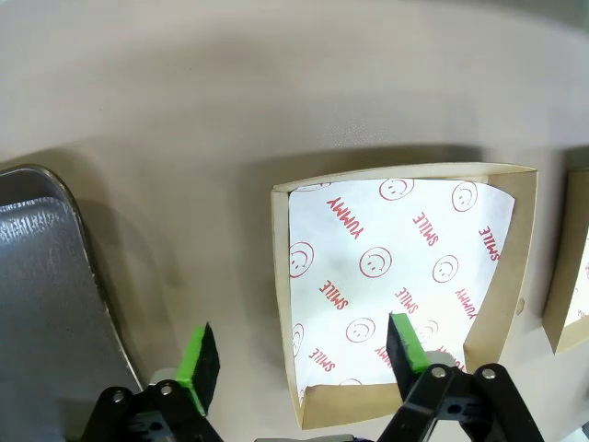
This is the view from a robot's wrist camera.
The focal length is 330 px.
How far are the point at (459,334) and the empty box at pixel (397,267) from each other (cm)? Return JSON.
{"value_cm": 7.8}
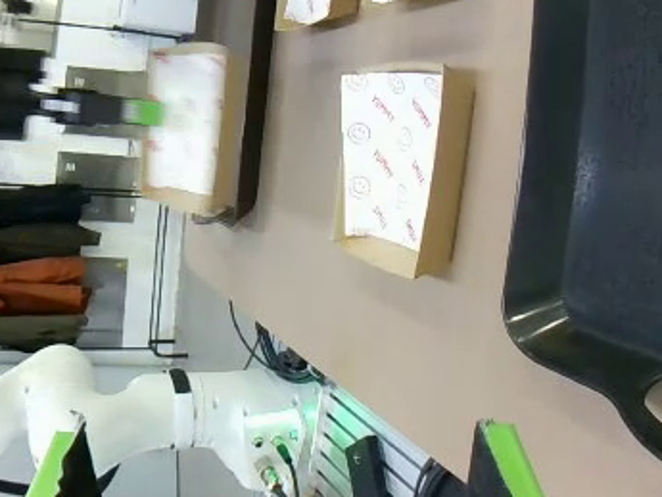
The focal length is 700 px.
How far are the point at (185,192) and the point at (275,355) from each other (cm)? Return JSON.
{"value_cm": 43.7}
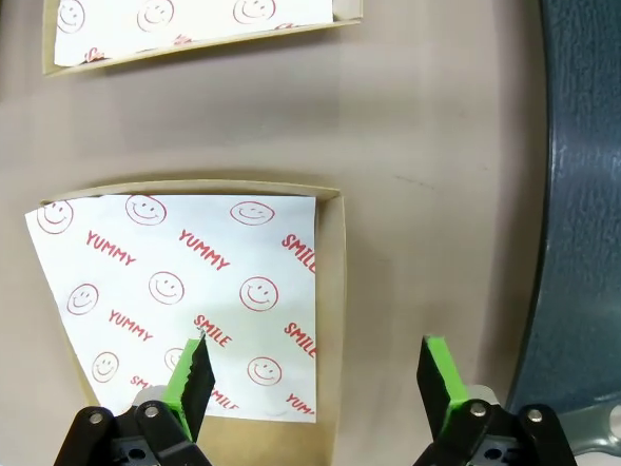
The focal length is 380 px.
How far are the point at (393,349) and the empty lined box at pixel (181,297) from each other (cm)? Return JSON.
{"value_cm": 10.6}
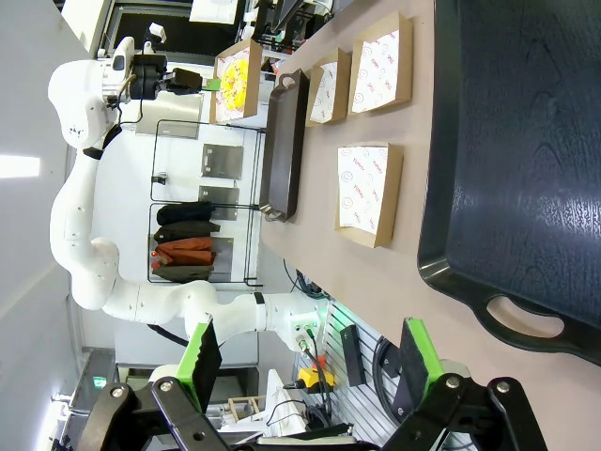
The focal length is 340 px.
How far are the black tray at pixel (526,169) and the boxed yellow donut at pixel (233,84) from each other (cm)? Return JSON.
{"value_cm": 48.6}
